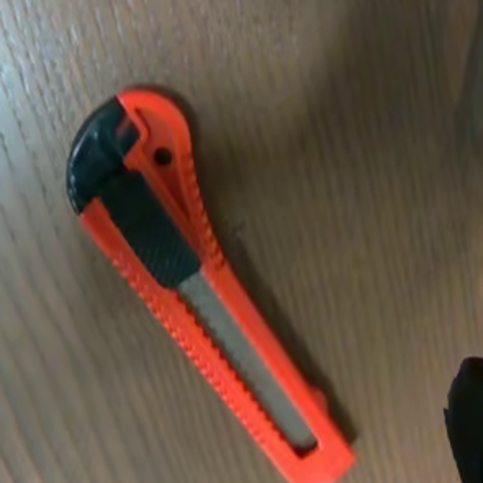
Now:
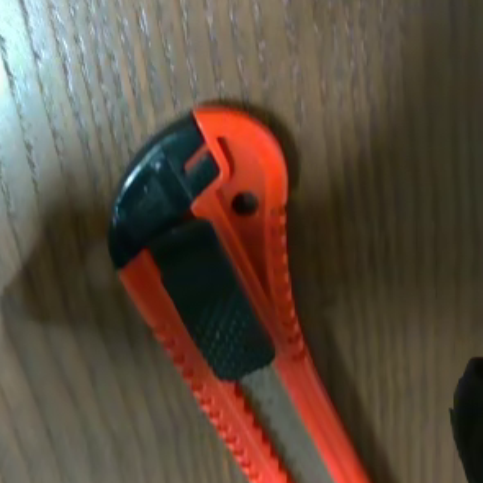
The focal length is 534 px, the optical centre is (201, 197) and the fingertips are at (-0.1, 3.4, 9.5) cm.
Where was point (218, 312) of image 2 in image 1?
[153, 236]
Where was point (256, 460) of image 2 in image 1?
[202, 353]
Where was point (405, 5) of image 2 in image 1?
[254, 5]
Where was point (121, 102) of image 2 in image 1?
[65, 94]
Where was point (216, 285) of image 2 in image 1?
[149, 215]
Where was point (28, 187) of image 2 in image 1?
[4, 166]
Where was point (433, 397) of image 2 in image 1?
[331, 295]
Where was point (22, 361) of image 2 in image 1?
[15, 303]
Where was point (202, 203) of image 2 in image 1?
[131, 158]
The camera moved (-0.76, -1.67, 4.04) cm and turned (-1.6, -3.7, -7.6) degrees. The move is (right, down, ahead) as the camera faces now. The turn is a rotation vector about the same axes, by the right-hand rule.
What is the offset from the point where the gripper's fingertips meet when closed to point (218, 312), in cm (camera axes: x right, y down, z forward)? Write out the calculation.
Match in image 1: (153, 236)
Lens distortion: small
Corrected for the turn = (153, 236) rotated by (1.6, 3.7, 7.6) degrees = (184, 217)
Disparity in y = 217 - 312 = -95 px
Pixels from centre = 217 - 197 = 20 px
Depth = (focal length × move down - pixels from centre × move ahead) / disparity = (534 × (-1.67) - 20 × 4.04) / (-95) = (-891.78 - 80.8) / (-95) = -972.58 / (-95) = 10.2 cm
Right of the camera = (x - centre x) × depth / focal length = (218 - 201) × 10.2 / 534 = 0.3 cm
Down from the camera = (y - centre y) × depth / focal length = (312 - 197) × 10.2 / 534 = 2.2 cm
Offset = (right, down, depth) - fingertips = (0.3, 2.2, 10.2) - (-0.1, 3.4, 9.5) = (0.4, -1.2, 0.7) cm
Would closing now pinch that exact spot? maybe
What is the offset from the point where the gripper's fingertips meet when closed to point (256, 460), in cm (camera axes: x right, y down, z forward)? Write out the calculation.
Match in image 1: (202, 353)
Lens distortion: small
Corrected for the turn = (202, 353) rotated by (1.6, 3.7, 7.6) degrees = (217, 338)
Disparity in y = 338 - 460 = -122 px
Pixels from centre = 338 - 197 = 141 px
Depth = (focal length × move down - pixels from centre × move ahead) / disparity = (534 × (-1.67) - 141 × 4.04) / (-122) = (-891.78 - 569.64) / (-122) = -1461.42 / (-122) = 12.0 cm
Right of the camera = (x - centre x) × depth / focal length = (256 - 201) × 12.0 / 534 = 1.2 cm
Down from the camera = (y - centre y) × depth / focal length = (460 - 197) × 12.0 / 534 = 5.9 cm
Offset = (right, down, depth) - fingertips = (1.2, 5.9, 12.0) - (-0.1, 3.4, 9.5) = (1.3, 2.5, 2.5) cm
Would closing now pinch that exact spot? no
